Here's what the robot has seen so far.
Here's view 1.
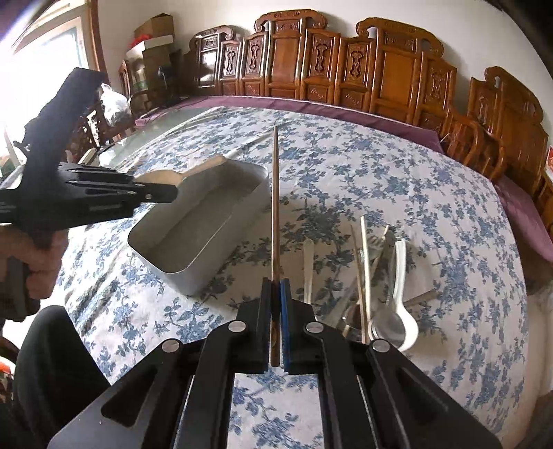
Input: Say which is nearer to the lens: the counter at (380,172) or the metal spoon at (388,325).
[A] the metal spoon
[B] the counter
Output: A
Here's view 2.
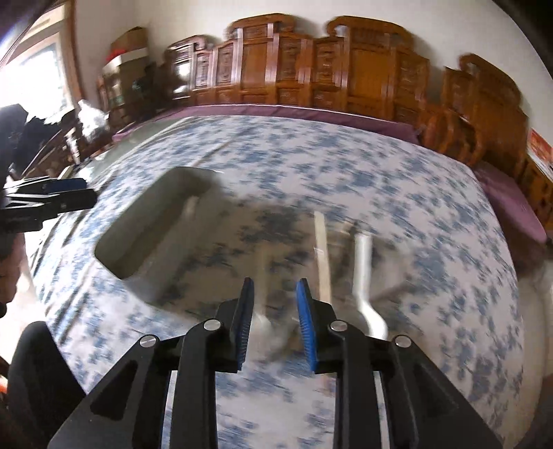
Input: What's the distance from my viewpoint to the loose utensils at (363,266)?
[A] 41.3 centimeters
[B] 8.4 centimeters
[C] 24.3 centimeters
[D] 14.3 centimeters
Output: C
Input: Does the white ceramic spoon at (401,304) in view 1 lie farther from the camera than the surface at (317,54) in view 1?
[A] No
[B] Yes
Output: A
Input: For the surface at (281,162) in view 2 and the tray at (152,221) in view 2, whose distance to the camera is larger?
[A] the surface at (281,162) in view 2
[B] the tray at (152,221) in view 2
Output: A
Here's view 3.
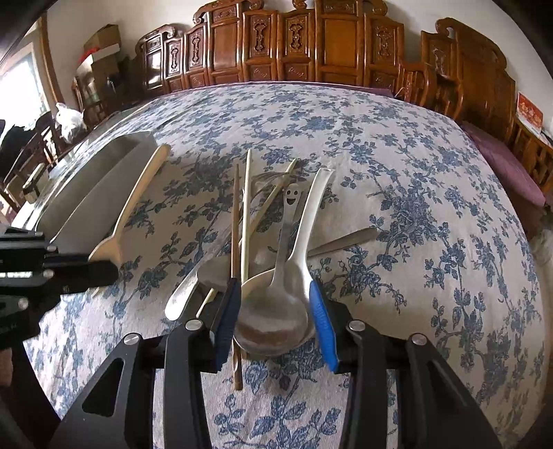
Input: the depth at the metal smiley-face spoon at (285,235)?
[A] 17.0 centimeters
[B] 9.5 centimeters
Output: A
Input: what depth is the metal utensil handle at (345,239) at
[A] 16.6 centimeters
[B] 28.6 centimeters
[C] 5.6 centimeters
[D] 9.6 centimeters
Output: A
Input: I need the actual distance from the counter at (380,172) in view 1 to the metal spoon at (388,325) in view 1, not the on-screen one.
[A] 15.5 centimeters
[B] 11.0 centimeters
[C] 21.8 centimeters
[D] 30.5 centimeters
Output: D
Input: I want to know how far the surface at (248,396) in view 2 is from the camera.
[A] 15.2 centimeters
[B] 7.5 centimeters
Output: A
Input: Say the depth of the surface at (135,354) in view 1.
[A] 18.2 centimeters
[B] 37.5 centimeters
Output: A
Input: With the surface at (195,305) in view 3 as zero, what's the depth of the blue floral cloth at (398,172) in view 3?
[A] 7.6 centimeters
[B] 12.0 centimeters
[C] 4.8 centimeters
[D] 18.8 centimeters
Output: A
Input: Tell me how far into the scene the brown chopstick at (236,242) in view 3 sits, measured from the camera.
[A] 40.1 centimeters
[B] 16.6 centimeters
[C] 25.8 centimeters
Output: B
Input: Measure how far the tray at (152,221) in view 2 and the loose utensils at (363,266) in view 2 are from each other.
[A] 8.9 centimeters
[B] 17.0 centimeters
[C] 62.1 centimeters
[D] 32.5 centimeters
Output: D
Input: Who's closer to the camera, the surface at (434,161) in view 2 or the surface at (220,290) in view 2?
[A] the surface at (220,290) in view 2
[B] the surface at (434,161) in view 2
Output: A
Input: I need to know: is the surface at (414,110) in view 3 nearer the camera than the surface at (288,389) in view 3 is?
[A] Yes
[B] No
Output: B
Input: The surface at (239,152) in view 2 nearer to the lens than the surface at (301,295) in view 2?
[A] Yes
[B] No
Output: B
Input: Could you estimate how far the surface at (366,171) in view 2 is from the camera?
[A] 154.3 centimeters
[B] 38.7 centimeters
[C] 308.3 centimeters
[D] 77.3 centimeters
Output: B
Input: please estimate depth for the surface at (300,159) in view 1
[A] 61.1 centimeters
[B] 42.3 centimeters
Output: B
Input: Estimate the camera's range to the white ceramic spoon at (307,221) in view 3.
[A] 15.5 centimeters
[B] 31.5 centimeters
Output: A
